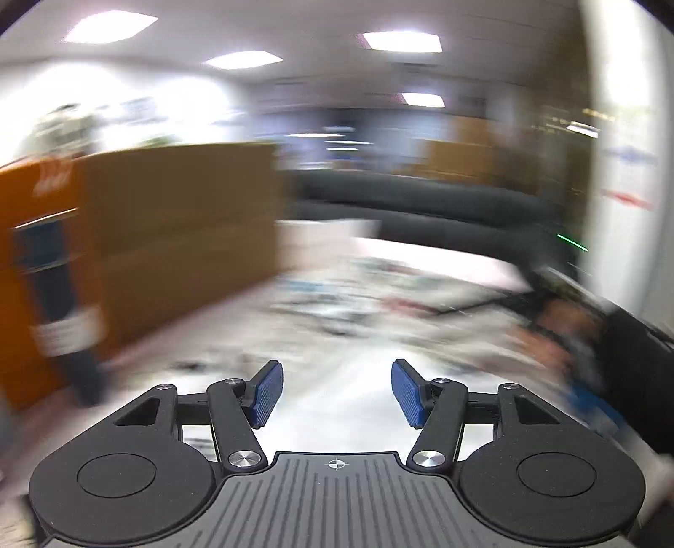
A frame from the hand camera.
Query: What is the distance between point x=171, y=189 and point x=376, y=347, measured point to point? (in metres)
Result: 0.36 metres.
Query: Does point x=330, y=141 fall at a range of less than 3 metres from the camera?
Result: No.
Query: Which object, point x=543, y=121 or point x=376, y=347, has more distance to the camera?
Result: Point x=543, y=121.
